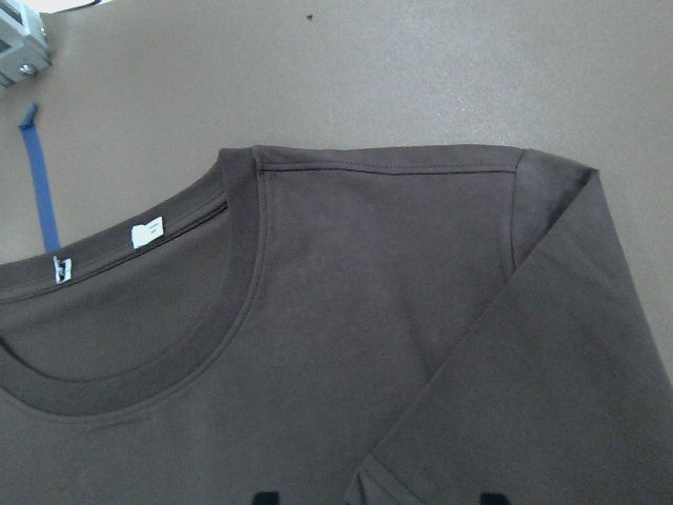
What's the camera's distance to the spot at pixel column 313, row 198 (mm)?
250 mm

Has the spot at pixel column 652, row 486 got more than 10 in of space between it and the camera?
No

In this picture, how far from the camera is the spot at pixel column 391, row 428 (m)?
0.216 m

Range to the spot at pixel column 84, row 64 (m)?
0.302 m

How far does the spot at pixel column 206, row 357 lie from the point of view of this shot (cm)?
24.3 cm

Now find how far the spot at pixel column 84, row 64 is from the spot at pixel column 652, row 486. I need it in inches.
14.5 in

